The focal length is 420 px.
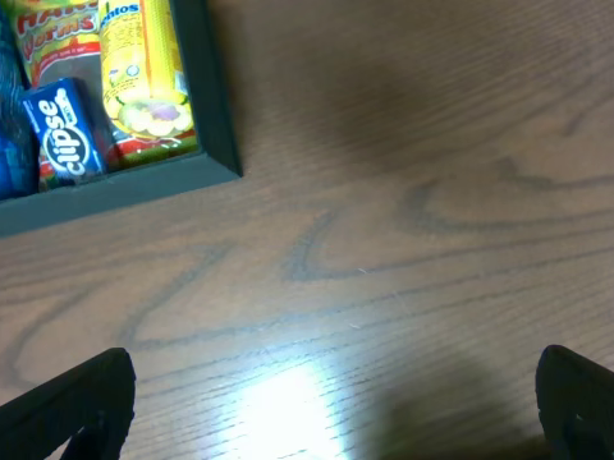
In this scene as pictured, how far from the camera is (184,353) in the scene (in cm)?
31.5

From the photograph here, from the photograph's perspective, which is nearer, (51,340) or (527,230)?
(527,230)

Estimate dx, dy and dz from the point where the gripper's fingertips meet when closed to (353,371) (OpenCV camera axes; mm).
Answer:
(29, 68, 206)

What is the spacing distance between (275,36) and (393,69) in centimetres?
9.5

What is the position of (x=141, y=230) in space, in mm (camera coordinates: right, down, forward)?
(-126, 0, 325)

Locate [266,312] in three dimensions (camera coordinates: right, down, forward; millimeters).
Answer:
(-29, 61, 310)

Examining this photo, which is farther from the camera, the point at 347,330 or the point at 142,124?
the point at 347,330

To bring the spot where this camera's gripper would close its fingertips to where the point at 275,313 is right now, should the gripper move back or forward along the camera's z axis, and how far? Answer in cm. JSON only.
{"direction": "forward", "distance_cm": 21.5}

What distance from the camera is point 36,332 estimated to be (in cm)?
32.9

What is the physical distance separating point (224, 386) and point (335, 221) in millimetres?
147

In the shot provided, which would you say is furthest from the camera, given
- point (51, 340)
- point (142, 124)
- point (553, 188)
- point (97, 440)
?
point (51, 340)

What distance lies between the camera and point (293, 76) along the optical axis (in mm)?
320

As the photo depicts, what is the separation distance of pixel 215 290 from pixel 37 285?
0.141 meters

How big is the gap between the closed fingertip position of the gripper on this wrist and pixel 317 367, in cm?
21.9

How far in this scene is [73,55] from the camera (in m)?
0.301

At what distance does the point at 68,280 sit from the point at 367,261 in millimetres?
230

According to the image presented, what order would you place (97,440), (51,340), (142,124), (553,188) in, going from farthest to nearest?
(51,340) → (553,188) → (142,124) → (97,440)

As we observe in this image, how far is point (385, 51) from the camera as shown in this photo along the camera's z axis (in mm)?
313

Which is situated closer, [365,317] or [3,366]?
[365,317]

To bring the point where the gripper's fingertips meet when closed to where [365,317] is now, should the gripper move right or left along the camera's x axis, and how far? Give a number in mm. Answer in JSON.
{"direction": "right", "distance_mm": 38}

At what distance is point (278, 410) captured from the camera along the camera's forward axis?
0.305m

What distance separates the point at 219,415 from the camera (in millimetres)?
310

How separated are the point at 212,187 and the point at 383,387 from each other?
0.641ft

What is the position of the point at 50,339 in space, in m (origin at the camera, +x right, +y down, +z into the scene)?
(-0.196, 0.084, 0.328)

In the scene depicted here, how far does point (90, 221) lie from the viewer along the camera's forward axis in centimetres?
33.0

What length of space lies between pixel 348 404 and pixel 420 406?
5.1cm

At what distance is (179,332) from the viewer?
0.317 m
